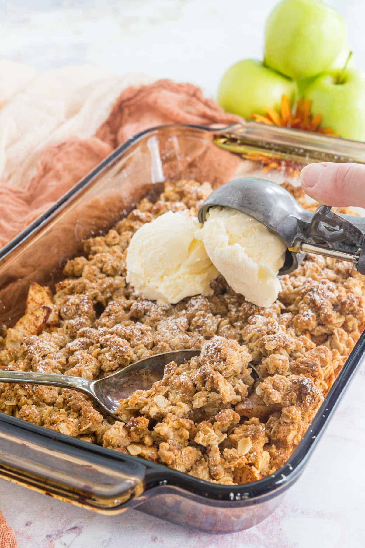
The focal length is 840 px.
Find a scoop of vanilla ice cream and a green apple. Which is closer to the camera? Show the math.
Scoop of vanilla ice cream: at (244, 253), depth: about 50.6 cm
Green apple: at (253, 89), depth: about 68.4 cm
Depths: 50.6 < 68.4
Answer: scoop of vanilla ice cream
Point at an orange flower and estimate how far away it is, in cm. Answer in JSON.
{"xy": [294, 118], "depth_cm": 68.0}
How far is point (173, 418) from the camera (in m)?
0.450
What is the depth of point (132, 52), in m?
0.854
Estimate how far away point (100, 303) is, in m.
0.533
